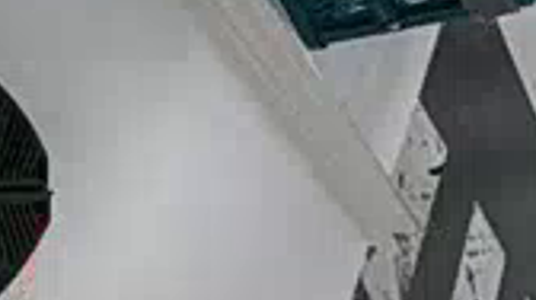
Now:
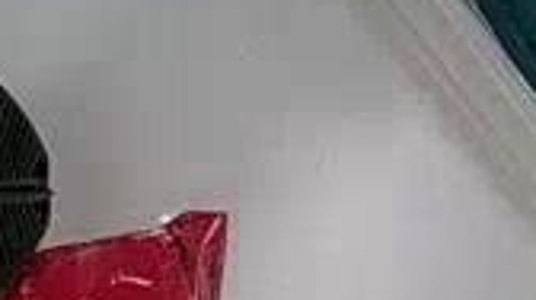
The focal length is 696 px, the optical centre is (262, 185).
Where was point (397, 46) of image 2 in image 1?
out of view
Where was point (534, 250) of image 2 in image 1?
[303, 174]
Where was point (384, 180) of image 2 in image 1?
[175, 108]
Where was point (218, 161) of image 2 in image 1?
[29, 82]
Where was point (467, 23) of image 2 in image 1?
out of view
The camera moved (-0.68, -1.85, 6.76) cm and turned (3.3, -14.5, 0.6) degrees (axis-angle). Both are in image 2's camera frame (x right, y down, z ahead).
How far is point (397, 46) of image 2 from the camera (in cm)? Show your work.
In image 1: out of view, so can't triangulate
Depth ≈ 35.0 cm
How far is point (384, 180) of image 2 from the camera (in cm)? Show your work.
In image 1: (175, 108)
Lens distortion: small
Without the rotation = (175, 108) rotated by (-3.3, 14.5, -0.6) degrees = (352, 149)
Disparity in x = 352 - 384 = -32 px
Pixels from centre = 352 - 262 = 90 px
Depth = (focal length × move right - pixels from centre × move ahead) / disparity = (696 × (-0.68) - 90 × 6.76) / (-32) = (-473.28 - 608.4) / (-32) = -1081.68 / (-32) = 33.8 cm
